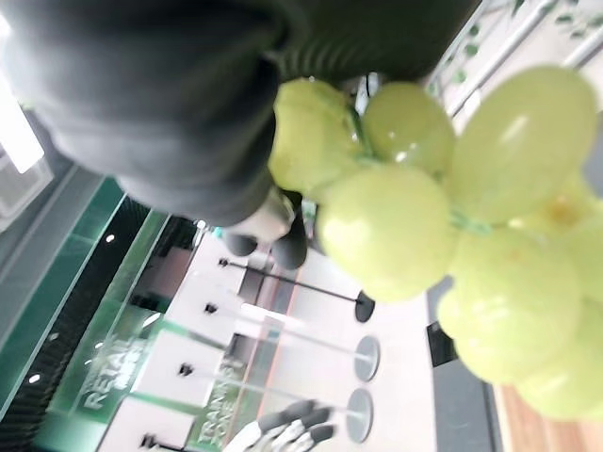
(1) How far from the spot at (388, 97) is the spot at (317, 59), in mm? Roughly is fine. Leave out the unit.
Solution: 26
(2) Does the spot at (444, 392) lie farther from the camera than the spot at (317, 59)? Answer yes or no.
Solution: yes
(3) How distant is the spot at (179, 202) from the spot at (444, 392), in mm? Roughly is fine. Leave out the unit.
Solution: 753
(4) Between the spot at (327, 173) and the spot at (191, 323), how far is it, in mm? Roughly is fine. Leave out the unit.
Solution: 1373
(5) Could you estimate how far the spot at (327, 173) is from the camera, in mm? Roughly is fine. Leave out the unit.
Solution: 99
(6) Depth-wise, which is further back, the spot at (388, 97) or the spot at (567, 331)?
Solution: spot at (388, 97)
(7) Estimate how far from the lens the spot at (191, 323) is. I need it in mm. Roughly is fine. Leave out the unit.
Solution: 1334
